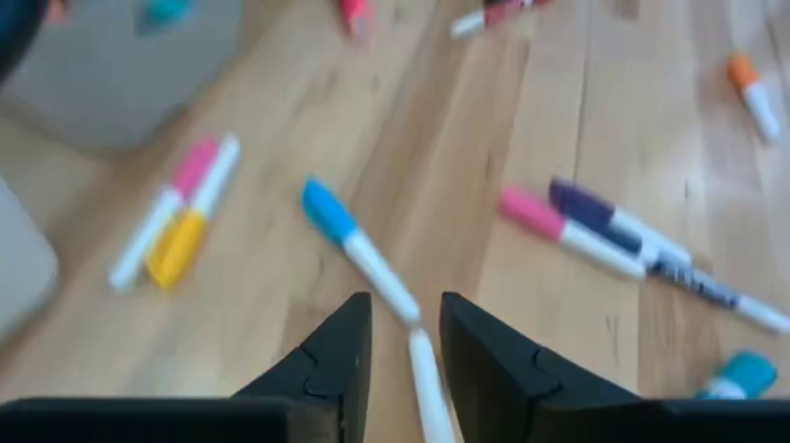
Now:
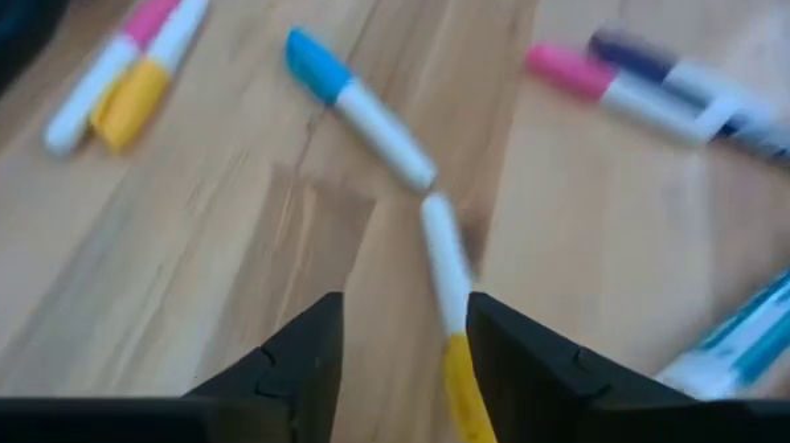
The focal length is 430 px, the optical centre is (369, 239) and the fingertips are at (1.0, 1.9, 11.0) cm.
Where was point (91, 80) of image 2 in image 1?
[145, 228]
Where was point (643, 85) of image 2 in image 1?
[591, 229]
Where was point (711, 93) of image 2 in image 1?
[643, 237]
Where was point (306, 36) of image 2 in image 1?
[319, 184]
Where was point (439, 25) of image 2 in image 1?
[427, 173]
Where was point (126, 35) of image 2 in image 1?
[173, 189]
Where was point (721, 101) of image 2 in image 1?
[648, 243]
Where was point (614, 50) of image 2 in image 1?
[568, 199]
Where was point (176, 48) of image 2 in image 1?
[213, 198]
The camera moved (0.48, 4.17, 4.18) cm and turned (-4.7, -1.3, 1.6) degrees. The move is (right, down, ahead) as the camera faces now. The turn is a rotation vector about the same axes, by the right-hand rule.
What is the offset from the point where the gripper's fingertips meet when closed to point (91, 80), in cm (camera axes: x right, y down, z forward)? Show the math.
Match in image 1: (145, 228)
Lens distortion: small
Corrected for the turn = (145, 228) rotated by (4.7, 1.3, -1.6) degrees = (156, 199)
Shift in y = 199 - 80 = 119 px
Pixels from centre = 199 - 239 = -40 px
Depth = (focal length · move down - pixels from centre · move ahead) / shift = (430 · 4.17 - (-40) · 4.18) / 119 = (1793.1 - (-167.2)) / 119 = 1960.3 / 119 = 16.5 cm
Right of the camera ≈ -10.8 cm
Down from the camera ≈ -6.2 cm
From the fingertips = (right, down, depth) - fingertips = (-10.8, -6.2, 16.5) - (1.0, 1.9, 11.0) = (-11.8, -8.1, 5.5) cm
If I closed now, would that point be between the fingertips? no
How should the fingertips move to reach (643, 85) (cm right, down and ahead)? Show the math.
Match in image 1: (591, 229)
Lens distortion: small
Corrected for the turn = (591, 229) rotated by (4.7, 1.3, -1.6) degrees = (604, 187)
Shift in y = 187 - 85 = 102 px
Pixels from centre = 187 - 239 = -52 px
Depth = (focal length · move down - pixels from centre · move ahead) / shift = (430 · 4.17 - (-52) · 4.18) / 102 = (1793.1 - (-217.36)) / 102 = 2010.46 / 102 = 19.7 cm
Right of the camera ≈ 12.7 cm
Down from the camera ≈ -7.2 cm
From the fingertips = (right, down, depth) - fingertips = (12.7, -7.2, 19.7) - (1.0, 1.9, 11.0) = (11.7, -9.1, 8.7) cm
If I closed now, would that point be between the fingertips? no
